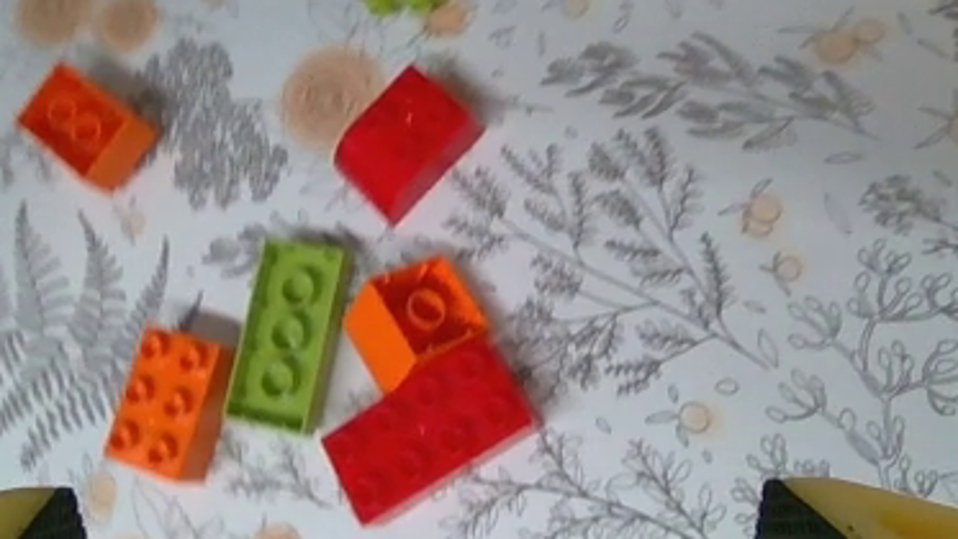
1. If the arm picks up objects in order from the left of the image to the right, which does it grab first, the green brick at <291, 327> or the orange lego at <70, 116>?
The orange lego.
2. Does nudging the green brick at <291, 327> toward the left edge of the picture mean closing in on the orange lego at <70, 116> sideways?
Yes.
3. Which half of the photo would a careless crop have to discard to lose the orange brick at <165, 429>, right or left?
Left.
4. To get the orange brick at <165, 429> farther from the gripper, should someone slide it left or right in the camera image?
Left.
